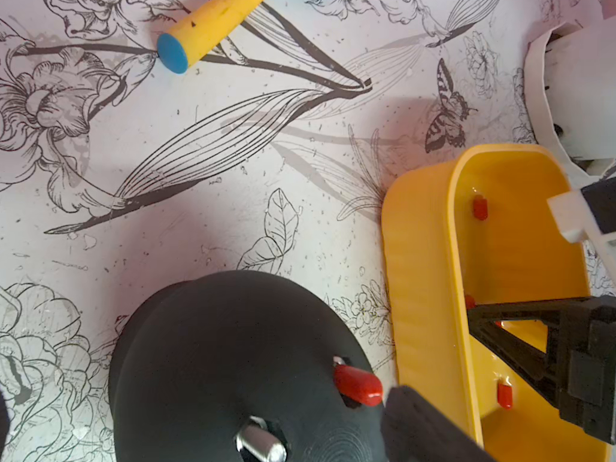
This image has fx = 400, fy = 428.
Does the spot at x=96, y=380 lie beyond 6 inches of the camera?
Yes
Along the viewing direction, how far away is the spot at x=303, y=45, in inches?
12.0 inches
How far does the spot at x=399, y=311 lie from the point of view of this shot, in inches?
13.4 inches
What's the range from the camera to the spot at x=372, y=171, in inches?
13.7 inches
Using depth, how far is the spot at x=45, y=21 from the spot at x=85, y=215, in inches?
4.1 inches
Say whether the spot at x=16, y=71 is located less than 5 inches from the camera that shot this.
No
distance camera the spot at x=85, y=215
In inches, please.
7.8 inches
Find the distance between the spot at x=45, y=21 and the camera. In inches, please.
7.2 inches
